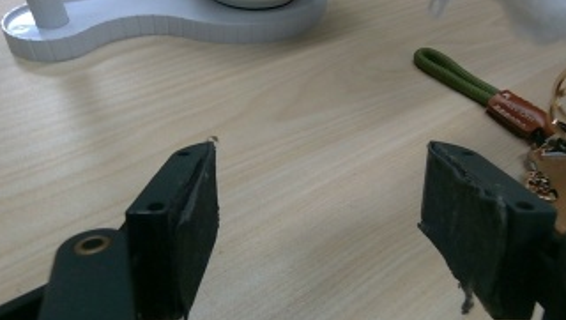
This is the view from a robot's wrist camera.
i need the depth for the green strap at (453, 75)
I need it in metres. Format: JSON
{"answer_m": 0.261}
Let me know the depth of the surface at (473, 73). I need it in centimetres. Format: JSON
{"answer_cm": 28.0}
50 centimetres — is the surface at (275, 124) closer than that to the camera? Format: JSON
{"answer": true}
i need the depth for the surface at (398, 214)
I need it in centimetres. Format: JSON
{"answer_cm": 18.6}
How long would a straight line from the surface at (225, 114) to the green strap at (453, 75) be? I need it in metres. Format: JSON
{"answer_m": 0.160}
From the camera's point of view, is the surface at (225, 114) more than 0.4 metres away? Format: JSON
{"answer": false}
